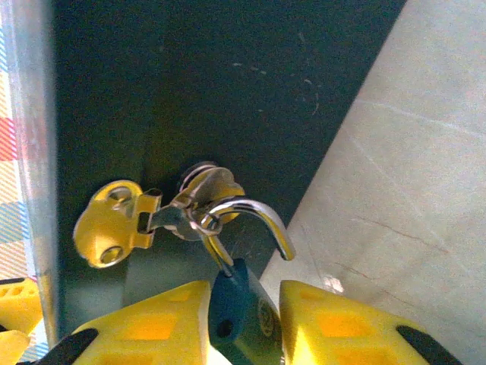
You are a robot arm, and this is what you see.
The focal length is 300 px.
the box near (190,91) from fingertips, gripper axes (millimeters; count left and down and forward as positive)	(11, -63, -9)
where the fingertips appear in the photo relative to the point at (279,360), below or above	above
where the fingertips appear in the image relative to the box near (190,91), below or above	below
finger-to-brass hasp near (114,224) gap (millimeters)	48
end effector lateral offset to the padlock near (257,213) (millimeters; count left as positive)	-3
